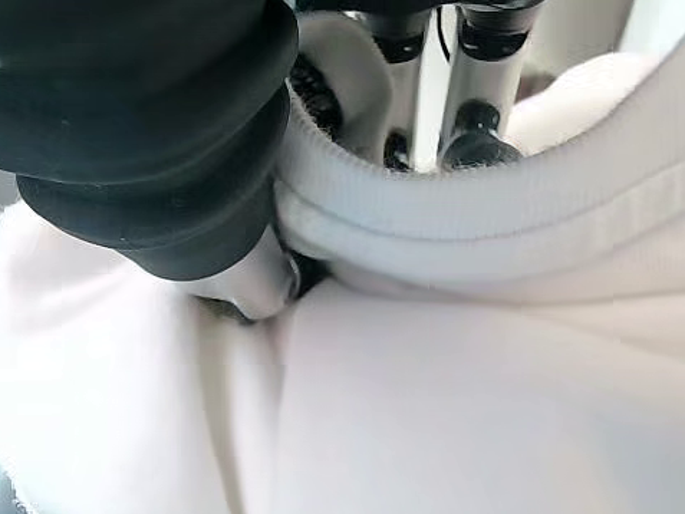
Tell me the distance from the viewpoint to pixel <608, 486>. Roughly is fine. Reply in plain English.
Judging by eye, pixel <608, 486> is 76 mm from the camera.
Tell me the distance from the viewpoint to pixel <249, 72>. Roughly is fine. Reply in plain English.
Judging by eye, pixel <249, 72> is 55 mm from the camera.
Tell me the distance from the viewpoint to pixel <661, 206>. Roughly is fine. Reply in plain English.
Judging by eye, pixel <661, 206> is 91 mm from the camera.
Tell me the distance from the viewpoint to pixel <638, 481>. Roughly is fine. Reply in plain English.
Judging by eye, pixel <638, 481> is 76 mm from the camera.
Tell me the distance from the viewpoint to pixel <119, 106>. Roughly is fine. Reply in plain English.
Judging by eye, pixel <119, 106> is 46 mm from the camera.
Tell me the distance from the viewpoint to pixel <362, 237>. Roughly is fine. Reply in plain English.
Judging by eye, pixel <362, 237> is 82 mm from the camera.
